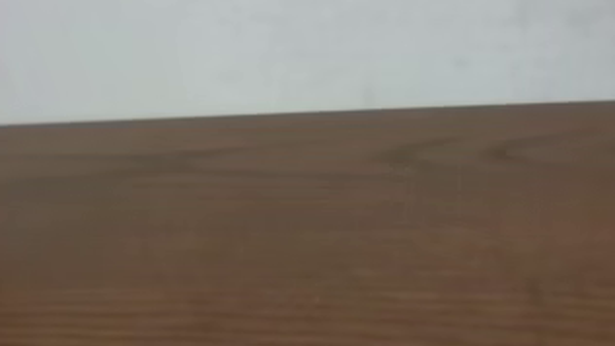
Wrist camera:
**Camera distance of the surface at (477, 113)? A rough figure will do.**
59 centimetres.

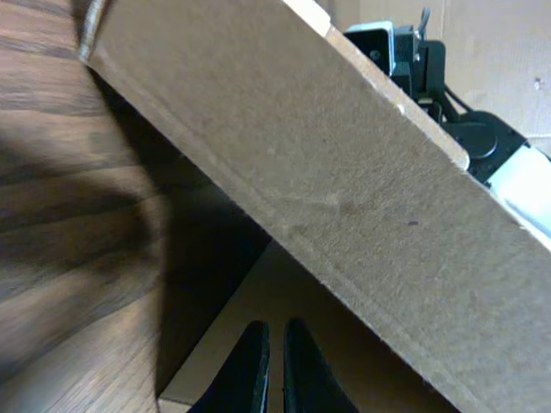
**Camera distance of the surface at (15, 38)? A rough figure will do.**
7 centimetres.

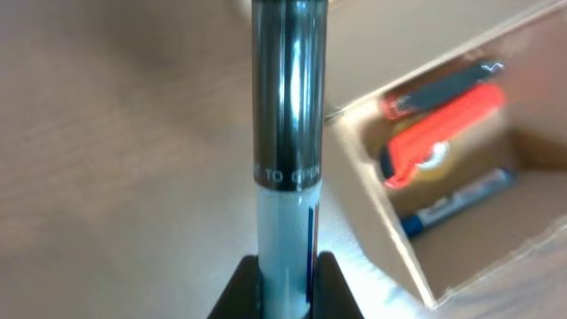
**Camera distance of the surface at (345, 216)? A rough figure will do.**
32 centimetres.

